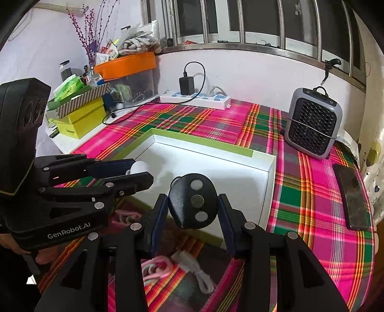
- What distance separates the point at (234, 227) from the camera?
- 7.8cm.
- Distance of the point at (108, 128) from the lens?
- 41.0cm.
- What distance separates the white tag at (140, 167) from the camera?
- 14.7cm.
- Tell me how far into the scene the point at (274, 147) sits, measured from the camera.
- 27.9cm.
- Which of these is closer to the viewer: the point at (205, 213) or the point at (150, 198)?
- The point at (205, 213).
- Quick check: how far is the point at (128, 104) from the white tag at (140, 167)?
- 50.4cm.
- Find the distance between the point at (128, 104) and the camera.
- 54.1cm.
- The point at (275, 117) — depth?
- 39.0cm.
